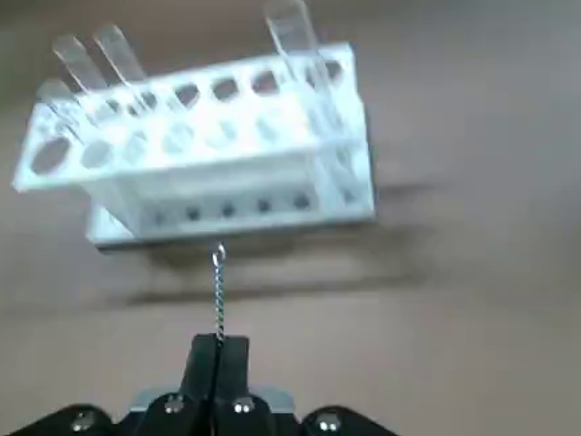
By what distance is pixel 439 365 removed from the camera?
0.31 m

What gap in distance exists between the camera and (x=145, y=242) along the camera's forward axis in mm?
394

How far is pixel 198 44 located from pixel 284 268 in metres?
0.25

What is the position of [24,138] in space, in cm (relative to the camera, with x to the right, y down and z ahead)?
(-26.0, -7.8, 48.3)

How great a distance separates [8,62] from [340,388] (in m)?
0.50

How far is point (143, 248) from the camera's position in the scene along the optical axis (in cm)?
39.3

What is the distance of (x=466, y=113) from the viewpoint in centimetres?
38.2

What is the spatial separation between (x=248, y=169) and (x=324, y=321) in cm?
11.7

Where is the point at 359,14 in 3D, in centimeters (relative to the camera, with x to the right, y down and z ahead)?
(6.1, -18.1, 45.2)

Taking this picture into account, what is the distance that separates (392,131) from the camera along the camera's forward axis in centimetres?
38.9

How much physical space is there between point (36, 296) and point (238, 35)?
0.950ft

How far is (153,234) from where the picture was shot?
0.39m

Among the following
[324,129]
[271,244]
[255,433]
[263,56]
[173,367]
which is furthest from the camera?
[263,56]

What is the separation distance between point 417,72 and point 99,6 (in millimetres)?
367

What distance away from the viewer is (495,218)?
34.2 centimetres

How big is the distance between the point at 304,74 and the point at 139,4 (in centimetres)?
32.5

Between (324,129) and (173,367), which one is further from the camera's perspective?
(173,367)

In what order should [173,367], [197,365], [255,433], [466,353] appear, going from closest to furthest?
[255,433], [197,365], [466,353], [173,367]

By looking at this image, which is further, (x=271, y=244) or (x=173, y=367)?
(x=271, y=244)

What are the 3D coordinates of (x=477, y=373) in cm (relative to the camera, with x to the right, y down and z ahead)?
(10.4, 8.7, 30.5)

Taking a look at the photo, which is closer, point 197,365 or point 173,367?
point 197,365

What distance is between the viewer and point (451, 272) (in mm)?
334

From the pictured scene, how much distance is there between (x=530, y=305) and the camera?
0.32m
